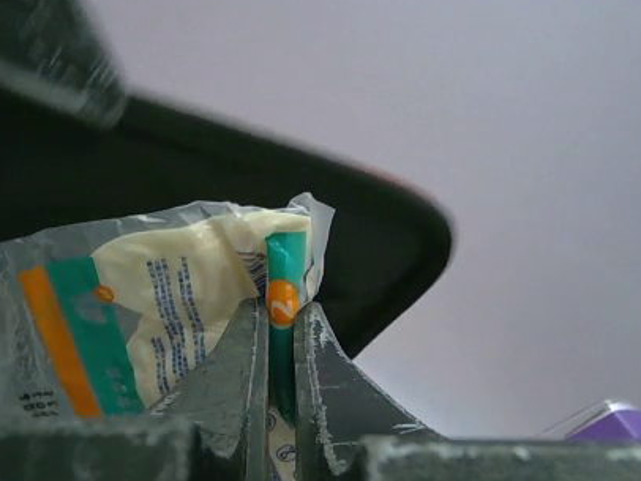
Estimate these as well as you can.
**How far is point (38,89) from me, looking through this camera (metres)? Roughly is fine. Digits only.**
0.16

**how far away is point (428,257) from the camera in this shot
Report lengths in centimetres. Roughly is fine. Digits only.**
25

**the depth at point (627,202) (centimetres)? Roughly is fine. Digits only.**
58

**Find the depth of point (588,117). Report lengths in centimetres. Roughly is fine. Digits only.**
58

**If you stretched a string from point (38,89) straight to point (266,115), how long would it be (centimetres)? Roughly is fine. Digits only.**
56

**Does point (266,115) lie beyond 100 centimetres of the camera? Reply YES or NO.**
NO.

